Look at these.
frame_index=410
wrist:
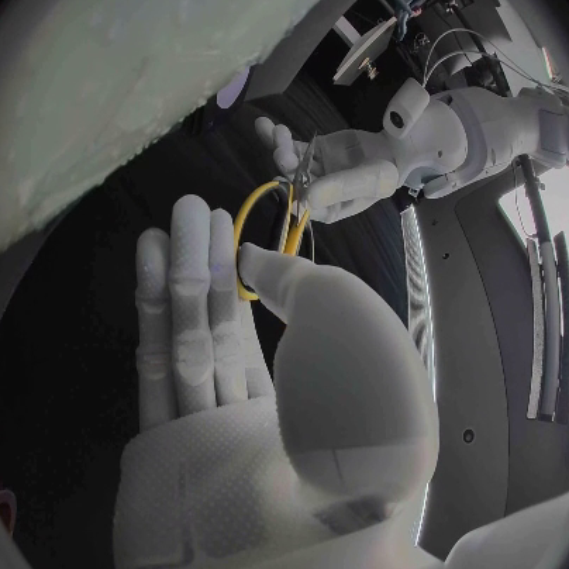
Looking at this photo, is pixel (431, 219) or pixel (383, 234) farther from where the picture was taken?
pixel (431, 219)

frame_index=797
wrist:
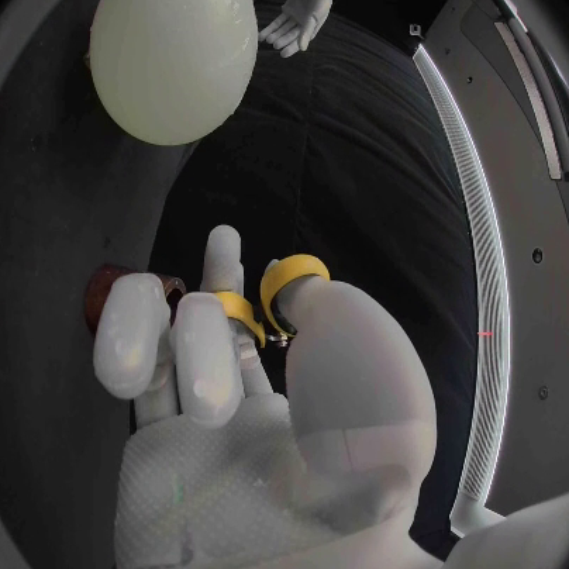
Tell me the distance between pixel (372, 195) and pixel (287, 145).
approx. 0.43 metres

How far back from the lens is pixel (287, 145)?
approx. 0.75 metres

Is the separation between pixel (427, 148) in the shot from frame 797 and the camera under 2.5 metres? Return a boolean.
true

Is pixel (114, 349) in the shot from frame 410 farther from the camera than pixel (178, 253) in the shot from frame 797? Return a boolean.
false

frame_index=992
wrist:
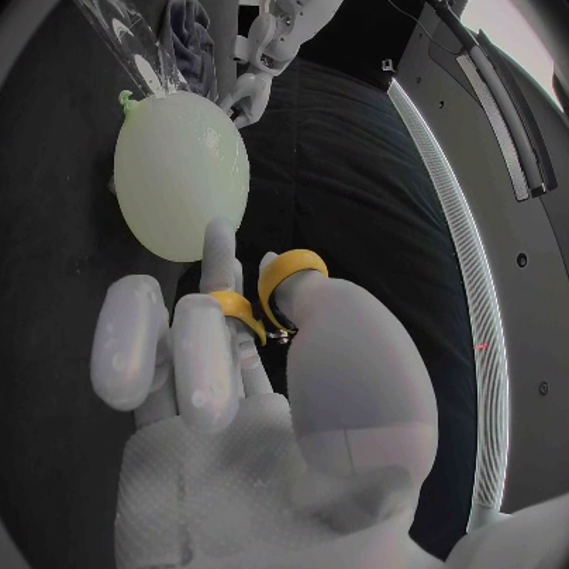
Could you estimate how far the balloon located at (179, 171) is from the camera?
approx. 0.15 metres

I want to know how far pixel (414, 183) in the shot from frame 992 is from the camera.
approx. 1.28 metres

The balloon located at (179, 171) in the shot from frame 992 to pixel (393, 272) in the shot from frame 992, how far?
approx. 1.04 metres

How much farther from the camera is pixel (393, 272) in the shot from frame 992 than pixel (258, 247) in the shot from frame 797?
0.30 metres

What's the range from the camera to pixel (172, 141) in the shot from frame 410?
approx. 0.53 metres

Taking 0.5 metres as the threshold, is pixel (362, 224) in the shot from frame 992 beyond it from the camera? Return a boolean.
true

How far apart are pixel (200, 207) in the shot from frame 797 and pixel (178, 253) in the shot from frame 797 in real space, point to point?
approx. 0.15 metres

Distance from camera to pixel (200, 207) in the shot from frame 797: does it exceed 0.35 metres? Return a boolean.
true

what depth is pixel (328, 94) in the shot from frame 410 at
approx. 1.94 metres

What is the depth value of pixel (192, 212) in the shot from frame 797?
approx. 0.60 metres

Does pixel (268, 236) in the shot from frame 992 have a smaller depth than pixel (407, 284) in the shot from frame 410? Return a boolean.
true

